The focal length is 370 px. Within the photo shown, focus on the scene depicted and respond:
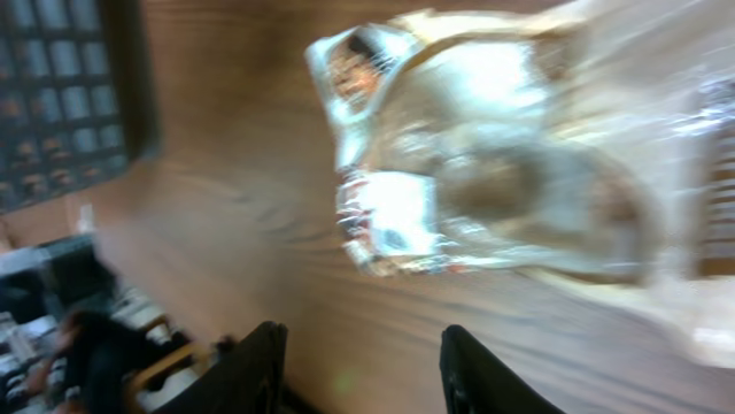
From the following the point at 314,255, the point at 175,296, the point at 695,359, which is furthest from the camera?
the point at 175,296

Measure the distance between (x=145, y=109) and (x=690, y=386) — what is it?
0.47 metres

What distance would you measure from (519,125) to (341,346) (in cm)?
23.1

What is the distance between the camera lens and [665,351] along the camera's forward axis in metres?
0.17

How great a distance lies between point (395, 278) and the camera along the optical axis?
254 mm

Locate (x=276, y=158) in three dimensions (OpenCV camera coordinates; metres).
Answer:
(-0.069, -0.037, 0.292)

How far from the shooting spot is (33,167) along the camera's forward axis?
1.039 feet

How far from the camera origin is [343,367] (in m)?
0.32

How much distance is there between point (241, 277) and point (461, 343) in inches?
13.13

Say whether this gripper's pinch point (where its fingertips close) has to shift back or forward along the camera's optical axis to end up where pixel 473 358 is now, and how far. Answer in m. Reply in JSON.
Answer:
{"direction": "back", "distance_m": 0.022}

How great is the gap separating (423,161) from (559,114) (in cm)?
6.2

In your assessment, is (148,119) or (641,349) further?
(148,119)

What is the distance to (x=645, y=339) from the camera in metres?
0.17

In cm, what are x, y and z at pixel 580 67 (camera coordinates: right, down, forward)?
(8.3, -5.3, 14.2)

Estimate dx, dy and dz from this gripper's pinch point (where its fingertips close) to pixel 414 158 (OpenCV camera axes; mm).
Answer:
(25, -58, 91)

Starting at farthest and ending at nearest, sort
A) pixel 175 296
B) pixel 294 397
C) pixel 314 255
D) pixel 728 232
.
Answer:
1. pixel 175 296
2. pixel 294 397
3. pixel 314 255
4. pixel 728 232

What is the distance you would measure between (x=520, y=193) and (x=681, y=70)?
0.07 meters

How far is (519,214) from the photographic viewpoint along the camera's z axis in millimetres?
169

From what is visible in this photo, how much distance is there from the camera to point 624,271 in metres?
0.14

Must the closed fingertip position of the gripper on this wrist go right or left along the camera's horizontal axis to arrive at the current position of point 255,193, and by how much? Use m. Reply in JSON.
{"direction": "left", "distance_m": 0.094}

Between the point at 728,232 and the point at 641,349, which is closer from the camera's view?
the point at 728,232

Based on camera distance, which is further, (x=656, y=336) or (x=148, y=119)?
(x=148, y=119)

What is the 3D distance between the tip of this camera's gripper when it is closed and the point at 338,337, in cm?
23.0

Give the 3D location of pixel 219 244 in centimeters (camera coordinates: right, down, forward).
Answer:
(-14.9, 4.0, 38.5)

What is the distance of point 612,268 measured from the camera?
0.472 feet

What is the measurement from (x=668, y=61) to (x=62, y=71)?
420 mm

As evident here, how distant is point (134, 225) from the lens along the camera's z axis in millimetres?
513
